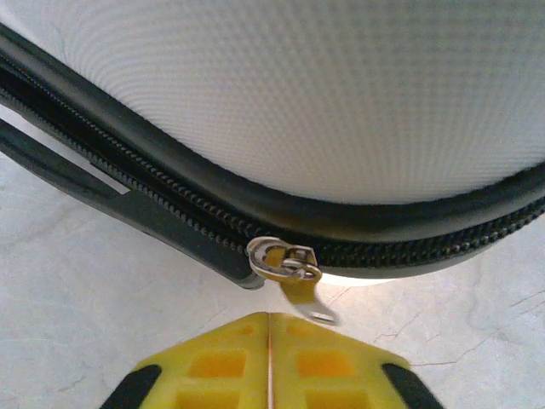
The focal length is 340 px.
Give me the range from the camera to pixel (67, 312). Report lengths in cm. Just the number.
17.5
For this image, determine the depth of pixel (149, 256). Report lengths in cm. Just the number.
18.1
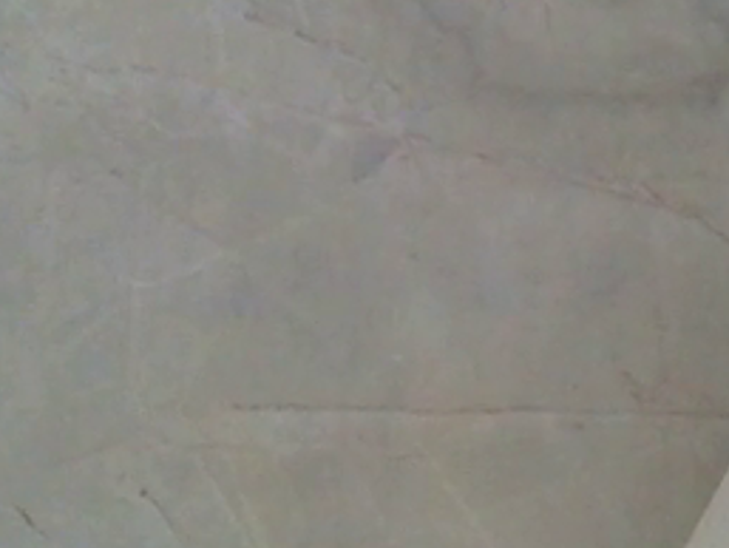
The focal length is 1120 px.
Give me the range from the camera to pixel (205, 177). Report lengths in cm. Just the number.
20.7
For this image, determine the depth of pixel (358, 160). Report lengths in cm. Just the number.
20.8
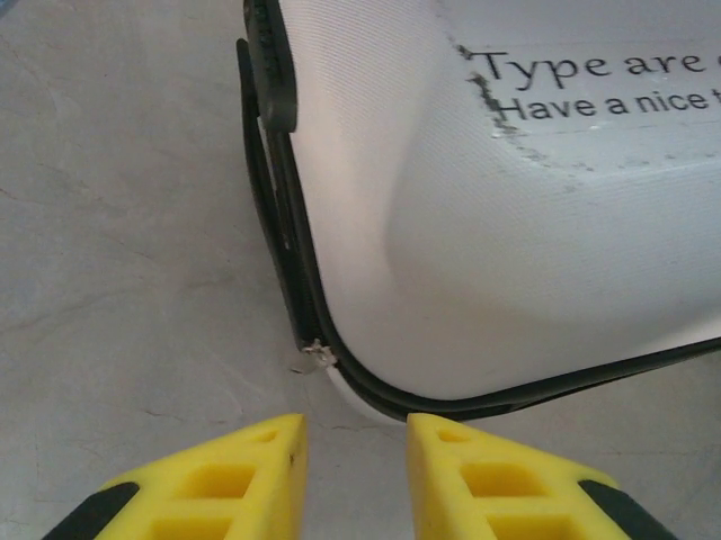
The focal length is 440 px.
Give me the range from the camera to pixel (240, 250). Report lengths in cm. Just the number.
30.9
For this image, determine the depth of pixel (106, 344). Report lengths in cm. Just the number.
26.6
